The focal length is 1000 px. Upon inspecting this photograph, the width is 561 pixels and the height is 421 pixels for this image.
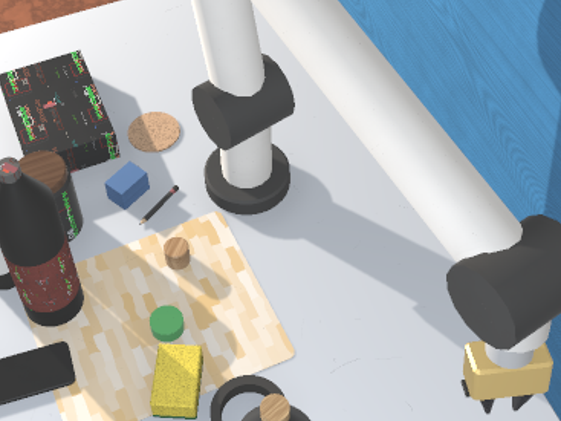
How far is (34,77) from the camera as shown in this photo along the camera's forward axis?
1654 millimetres

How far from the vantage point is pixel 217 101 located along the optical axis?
1.37m

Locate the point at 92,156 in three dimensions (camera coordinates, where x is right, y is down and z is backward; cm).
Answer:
(-30.5, -8.6, -159.3)

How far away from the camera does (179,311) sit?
1.42 metres

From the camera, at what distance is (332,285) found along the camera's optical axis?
4.819ft

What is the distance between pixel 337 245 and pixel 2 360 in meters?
0.52

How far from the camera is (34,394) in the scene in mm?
1359

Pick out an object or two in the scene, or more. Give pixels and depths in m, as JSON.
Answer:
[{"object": "box", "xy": [60, 110], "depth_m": 1.606}, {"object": "cylinder", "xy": [176, 253], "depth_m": 1.462}, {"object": "block", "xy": [127, 186], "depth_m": 1.533}, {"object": "coaster", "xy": [153, 132], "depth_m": 1.648}]

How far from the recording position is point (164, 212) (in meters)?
1.55

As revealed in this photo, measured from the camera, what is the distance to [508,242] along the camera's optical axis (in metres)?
1.06

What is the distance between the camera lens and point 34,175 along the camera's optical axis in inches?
56.08

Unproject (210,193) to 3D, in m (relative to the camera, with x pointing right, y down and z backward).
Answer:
(-0.111, -0.026, -1.552)
